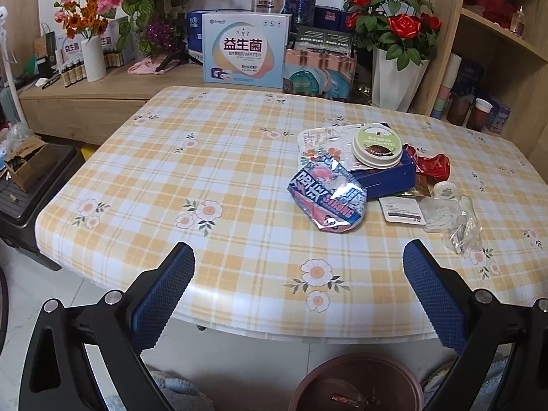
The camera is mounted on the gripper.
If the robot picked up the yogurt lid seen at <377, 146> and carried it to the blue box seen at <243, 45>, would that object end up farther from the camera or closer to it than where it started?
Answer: farther
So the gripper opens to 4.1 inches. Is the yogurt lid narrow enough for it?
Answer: yes
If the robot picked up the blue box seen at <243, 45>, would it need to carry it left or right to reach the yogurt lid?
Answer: right
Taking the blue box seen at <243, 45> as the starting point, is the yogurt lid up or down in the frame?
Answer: down
